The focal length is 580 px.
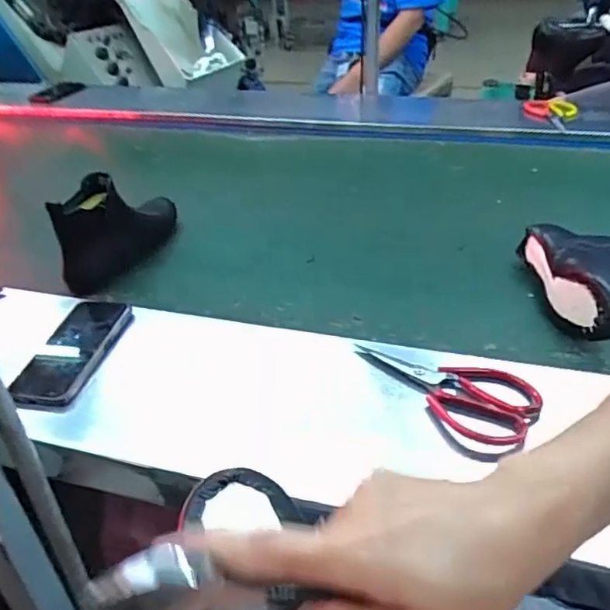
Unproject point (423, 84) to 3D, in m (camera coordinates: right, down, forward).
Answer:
(0.418, -0.781, 2.054)

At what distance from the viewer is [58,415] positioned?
2.002 ft

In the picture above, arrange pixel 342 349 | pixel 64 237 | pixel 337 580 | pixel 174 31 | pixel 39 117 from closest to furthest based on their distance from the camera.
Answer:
1. pixel 337 580
2. pixel 342 349
3. pixel 64 237
4. pixel 39 117
5. pixel 174 31

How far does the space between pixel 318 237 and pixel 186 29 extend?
1346 mm

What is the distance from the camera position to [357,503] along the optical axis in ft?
0.841

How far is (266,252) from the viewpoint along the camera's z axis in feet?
3.160

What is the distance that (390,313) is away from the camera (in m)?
0.755

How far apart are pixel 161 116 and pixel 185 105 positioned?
89mm

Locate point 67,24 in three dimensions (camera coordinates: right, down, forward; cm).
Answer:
(-83.9, -99.0, 205.0)

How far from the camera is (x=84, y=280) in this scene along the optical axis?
83.4 centimetres

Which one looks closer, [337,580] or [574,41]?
[337,580]

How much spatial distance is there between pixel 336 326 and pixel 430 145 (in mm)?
641

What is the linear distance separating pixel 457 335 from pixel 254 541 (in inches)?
21.05

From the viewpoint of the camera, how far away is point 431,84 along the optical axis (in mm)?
2086

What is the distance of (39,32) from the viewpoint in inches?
81.49

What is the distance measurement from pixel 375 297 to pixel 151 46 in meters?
1.512

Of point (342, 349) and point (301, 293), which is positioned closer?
point (342, 349)

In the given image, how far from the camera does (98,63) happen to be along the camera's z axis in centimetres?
187.9

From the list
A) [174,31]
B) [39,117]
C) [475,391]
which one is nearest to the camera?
[475,391]

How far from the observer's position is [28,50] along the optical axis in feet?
6.788

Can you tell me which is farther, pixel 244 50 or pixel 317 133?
pixel 244 50

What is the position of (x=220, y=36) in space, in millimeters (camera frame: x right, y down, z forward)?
(-295, -934, 2017)

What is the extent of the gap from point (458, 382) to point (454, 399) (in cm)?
2.8
